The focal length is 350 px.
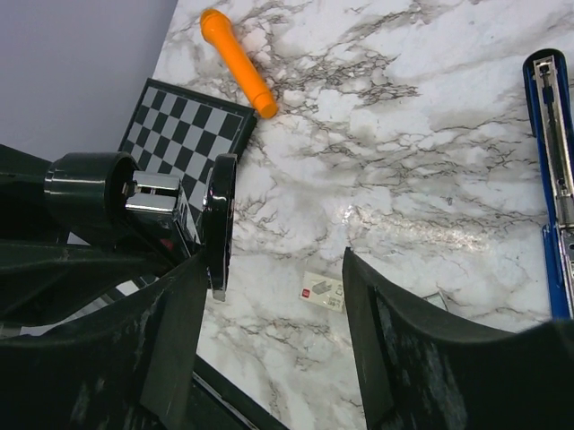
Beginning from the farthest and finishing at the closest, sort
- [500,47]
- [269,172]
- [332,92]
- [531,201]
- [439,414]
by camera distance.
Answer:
[269,172], [332,92], [500,47], [531,201], [439,414]

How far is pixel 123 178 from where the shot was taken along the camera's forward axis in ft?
0.40

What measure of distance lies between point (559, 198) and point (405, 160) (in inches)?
5.32

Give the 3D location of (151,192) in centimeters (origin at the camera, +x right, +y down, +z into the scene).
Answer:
(-4.8, -0.9, 12.2)

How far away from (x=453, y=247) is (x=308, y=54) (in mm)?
308

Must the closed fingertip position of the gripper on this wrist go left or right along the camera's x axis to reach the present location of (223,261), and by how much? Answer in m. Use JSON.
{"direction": "left", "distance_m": 0.020}

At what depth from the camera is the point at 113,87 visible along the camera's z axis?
0.67 m

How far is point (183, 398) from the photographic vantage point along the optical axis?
0.12 metres

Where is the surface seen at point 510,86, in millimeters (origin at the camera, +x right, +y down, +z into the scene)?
(197, -116, 310)

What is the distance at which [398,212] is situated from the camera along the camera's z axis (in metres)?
0.35

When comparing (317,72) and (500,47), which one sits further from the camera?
(317,72)

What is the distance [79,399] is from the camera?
0.199 ft

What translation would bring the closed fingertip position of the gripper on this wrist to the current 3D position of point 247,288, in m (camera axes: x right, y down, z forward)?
(-0.046, 0.071, 0.293)

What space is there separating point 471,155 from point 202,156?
1.164 ft

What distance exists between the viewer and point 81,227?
12.1 cm

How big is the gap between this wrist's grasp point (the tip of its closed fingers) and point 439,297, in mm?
216

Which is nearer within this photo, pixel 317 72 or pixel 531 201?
pixel 531 201

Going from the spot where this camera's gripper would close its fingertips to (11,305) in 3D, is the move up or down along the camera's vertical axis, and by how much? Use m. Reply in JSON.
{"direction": "down", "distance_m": 0.021}

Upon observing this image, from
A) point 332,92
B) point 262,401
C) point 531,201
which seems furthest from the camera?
point 332,92

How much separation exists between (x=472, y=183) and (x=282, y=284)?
0.23 meters

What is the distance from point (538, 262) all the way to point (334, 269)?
18.2 cm

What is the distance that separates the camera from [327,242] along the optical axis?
0.39 metres

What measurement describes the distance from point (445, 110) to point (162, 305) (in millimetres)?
332

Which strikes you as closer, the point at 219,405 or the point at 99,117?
the point at 219,405

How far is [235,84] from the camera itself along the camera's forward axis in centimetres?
53.7

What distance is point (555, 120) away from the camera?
0.862 feet

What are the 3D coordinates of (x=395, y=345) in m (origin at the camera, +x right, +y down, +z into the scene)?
(0.024, 0.029, 0.080)
